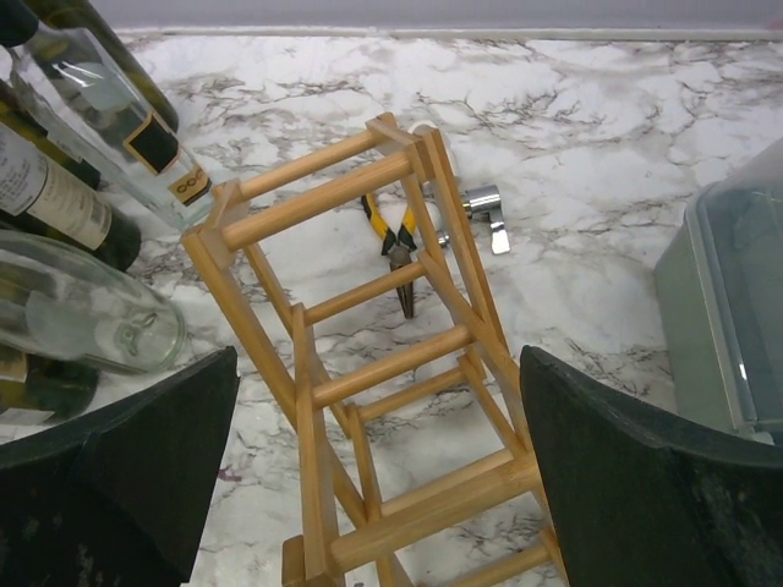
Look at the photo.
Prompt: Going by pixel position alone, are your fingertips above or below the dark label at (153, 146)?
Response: below

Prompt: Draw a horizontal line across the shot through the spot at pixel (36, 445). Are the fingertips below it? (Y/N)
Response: N

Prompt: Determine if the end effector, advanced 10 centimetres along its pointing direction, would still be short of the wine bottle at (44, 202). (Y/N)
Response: Y

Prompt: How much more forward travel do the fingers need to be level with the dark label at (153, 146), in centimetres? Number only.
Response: 26.5

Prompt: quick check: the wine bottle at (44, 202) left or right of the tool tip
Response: left

